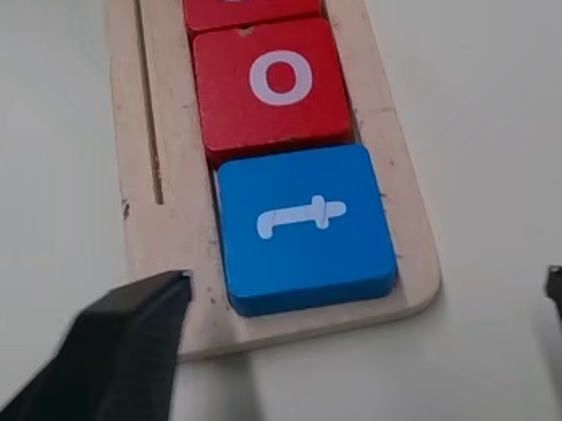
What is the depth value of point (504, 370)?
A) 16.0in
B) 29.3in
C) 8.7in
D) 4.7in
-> D)
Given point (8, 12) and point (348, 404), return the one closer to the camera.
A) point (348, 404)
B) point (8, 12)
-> A)
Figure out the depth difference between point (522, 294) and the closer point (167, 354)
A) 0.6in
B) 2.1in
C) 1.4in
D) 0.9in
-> C)
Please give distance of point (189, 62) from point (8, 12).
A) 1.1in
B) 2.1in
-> B)
